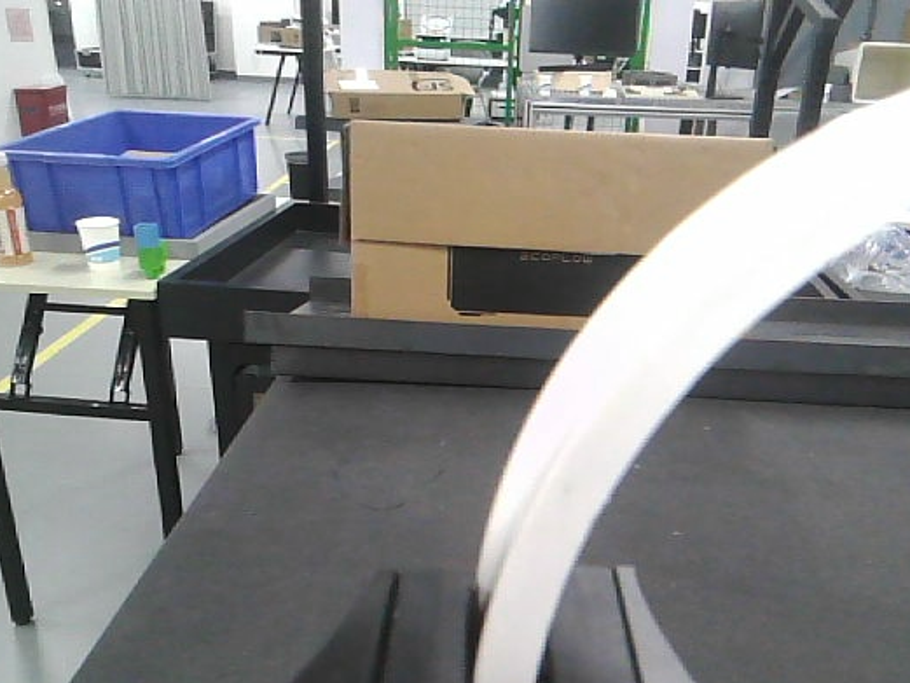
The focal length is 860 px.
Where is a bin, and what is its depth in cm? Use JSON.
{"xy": [124, 168], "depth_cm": 149.9}
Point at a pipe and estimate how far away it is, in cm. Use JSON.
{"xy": [685, 334], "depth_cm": 8.3}
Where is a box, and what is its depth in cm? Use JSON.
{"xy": [545, 219], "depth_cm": 95.0}
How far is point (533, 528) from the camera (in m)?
0.086
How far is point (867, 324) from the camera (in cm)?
125.0
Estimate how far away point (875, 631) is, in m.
0.641
